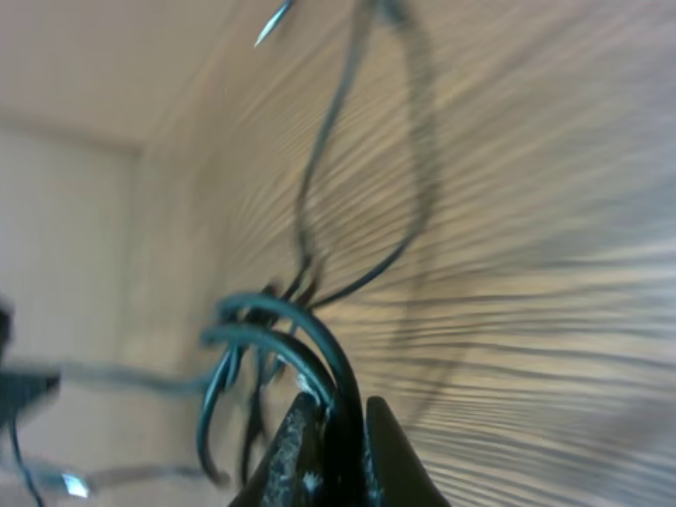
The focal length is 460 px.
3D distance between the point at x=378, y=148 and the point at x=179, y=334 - 42 cm
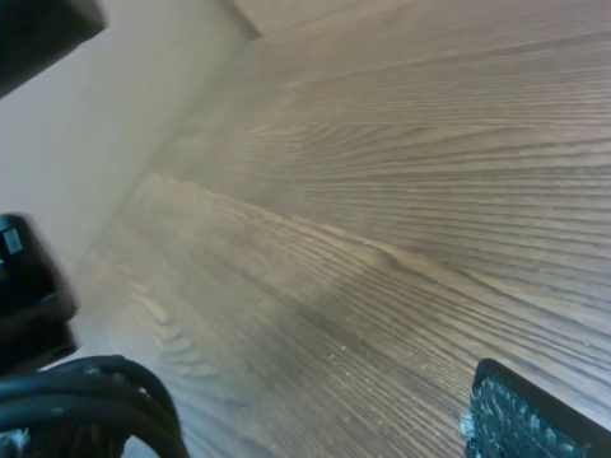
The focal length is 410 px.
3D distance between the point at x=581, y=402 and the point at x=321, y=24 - 67 cm
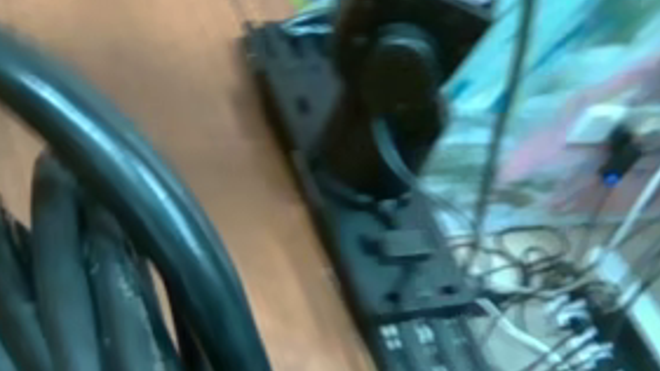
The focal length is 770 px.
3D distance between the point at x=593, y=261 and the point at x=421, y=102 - 148 cm
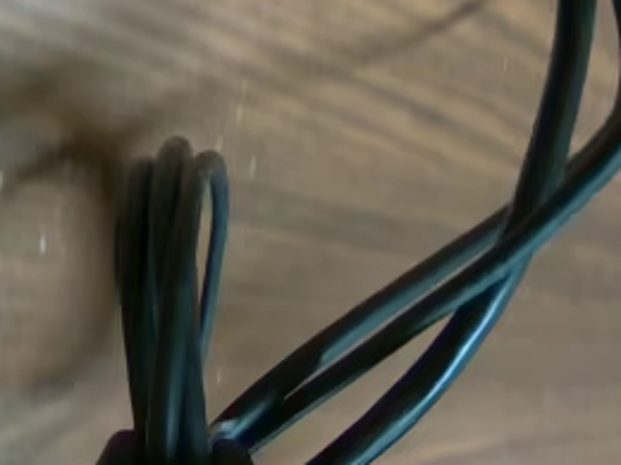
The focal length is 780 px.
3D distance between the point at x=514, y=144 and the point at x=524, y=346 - 10 cm
